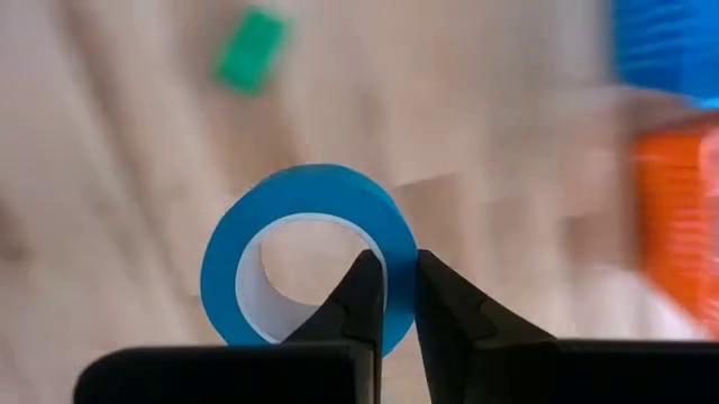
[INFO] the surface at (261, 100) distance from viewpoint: 17 cm
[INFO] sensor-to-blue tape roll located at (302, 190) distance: 9 cm
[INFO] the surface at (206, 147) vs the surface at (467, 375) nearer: the surface at (467, 375)
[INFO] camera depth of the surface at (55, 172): 17 cm
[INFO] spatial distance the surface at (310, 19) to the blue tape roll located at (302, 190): 11 cm
